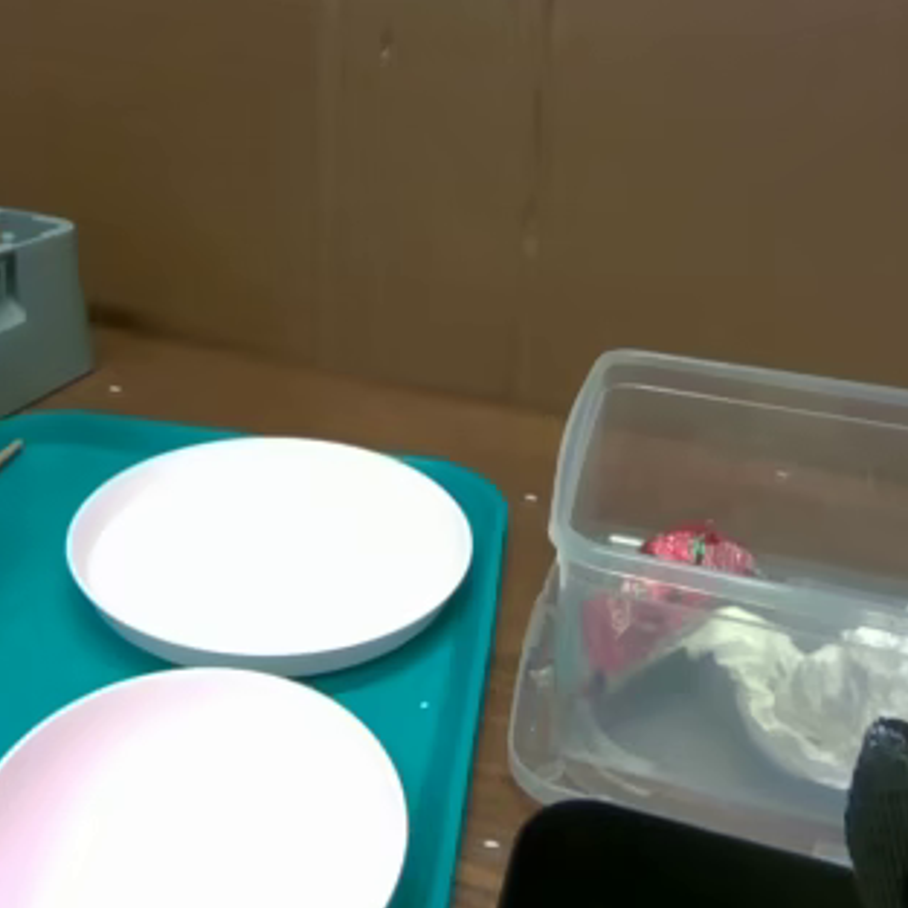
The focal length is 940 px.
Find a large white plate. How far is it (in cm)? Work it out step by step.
Pixel: (271, 552)
Opposite edges: (68, 556), (471, 556)
Size in the image = 471 − 68 = 403 px
Actual size ≈ 18.2 cm
Distance = focal length × actual size ÷ size in the image = 940 × 18.2 ÷ 403 = 42.5 cm
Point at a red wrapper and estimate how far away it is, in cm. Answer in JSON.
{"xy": [639, 616], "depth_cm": 30.2}
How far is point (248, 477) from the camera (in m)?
0.497
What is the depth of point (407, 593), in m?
0.419
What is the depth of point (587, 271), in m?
0.595
